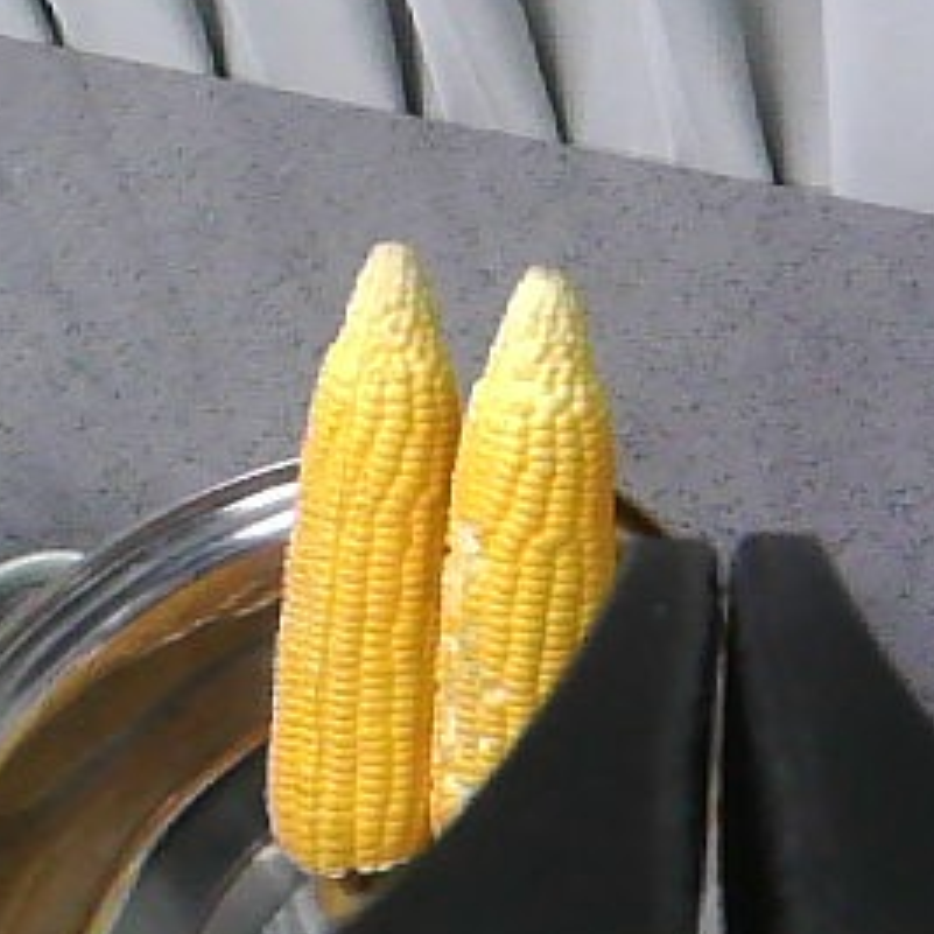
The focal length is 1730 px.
How far does the corn seen at [358, 620] extend at its longest?
A: 17.8 cm
B: 4.8 cm
C: 34.3 cm
D: 9.3 cm
A: 17.8 cm
Grasp planning: width of the corn seen at [358, 620]?
A: 8.8 cm
B: 18.0 cm
C: 4.3 cm
C: 4.3 cm
What's the distance to the corn seen at [358, 620] from the camera position?
A: 98.5 cm
B: 23.4 cm
C: 48.0 cm
D: 11.4 cm
C: 48.0 cm
